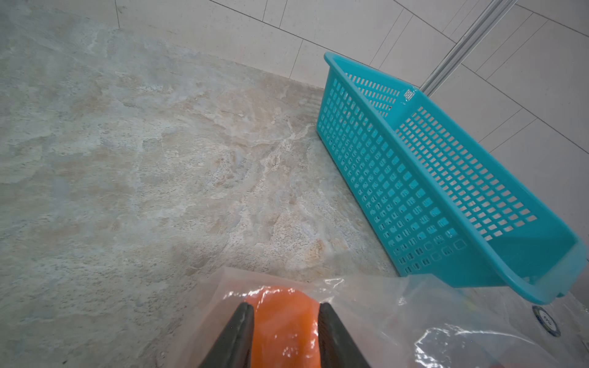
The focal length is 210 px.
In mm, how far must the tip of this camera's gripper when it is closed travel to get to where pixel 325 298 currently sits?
107

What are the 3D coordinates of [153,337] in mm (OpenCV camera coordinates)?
(-86, 88, 134)

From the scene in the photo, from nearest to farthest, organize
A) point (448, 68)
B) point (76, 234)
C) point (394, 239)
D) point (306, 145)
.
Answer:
point (76, 234), point (394, 239), point (306, 145), point (448, 68)

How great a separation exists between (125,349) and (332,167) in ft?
0.96

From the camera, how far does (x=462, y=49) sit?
0.57m

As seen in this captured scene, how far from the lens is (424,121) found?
0.41 m

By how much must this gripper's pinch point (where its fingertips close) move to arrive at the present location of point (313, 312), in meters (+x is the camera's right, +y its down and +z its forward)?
(0.018, 0.020, 0.033)

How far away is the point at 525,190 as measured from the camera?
29.5cm

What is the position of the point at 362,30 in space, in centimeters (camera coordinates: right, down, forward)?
(17.9, -35.3, 47.6)

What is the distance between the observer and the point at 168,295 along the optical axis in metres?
0.15

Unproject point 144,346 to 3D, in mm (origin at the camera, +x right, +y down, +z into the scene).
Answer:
(-89, 91, 130)

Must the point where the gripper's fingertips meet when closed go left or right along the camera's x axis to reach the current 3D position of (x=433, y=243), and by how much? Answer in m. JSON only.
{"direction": "right", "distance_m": 0.139}

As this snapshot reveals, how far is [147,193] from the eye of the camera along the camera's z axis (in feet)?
0.62

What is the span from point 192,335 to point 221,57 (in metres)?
0.45

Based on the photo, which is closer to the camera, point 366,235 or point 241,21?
point 366,235

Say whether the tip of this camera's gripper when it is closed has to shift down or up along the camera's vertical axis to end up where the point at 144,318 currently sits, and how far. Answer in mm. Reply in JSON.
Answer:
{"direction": "down", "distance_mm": 28}

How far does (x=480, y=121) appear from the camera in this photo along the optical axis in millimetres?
553

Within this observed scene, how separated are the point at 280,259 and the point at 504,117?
0.68 metres

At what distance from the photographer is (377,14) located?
460 mm

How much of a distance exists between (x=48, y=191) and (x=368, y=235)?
31.3 cm

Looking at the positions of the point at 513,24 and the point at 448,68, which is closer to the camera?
the point at 513,24

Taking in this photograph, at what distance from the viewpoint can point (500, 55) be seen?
0.52 m

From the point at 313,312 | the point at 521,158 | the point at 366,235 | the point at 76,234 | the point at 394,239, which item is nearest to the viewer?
the point at 313,312

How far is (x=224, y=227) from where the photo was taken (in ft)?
0.65

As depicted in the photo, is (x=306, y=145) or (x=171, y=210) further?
(x=306, y=145)

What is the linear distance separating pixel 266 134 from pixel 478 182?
1.182ft

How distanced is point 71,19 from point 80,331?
1.309 ft
